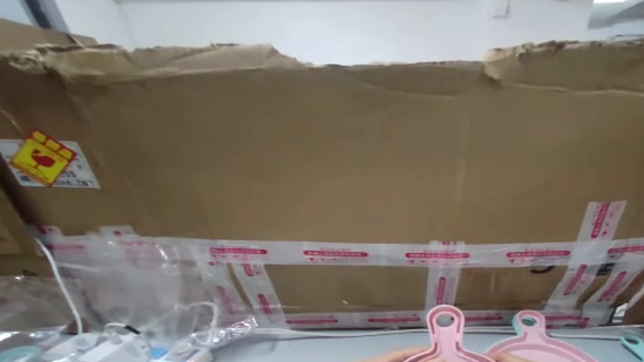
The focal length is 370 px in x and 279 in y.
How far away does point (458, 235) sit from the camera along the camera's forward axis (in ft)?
1.474

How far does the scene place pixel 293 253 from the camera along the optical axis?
0.496 metres

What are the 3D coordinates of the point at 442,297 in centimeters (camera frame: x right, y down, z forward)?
(16.9, 21.1, 48.6)

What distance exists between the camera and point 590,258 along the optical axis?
0.420 metres

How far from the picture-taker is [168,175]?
1.665ft

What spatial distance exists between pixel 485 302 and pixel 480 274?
0.080 metres

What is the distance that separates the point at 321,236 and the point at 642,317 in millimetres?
534

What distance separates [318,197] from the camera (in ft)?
1.527

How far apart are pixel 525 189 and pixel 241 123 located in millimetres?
324

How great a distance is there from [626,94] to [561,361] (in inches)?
15.95

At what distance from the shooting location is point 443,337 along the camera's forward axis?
1.111 ft

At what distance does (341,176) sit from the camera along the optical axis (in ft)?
1.491

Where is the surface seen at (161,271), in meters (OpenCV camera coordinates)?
(-0.229, 0.173, 0.566)

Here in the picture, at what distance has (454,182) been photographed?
1.422 ft

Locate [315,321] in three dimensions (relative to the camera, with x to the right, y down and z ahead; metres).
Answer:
(-0.018, 0.293, 0.566)

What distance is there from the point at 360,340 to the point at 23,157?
20.94 inches

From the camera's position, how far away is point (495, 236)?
0.442 m
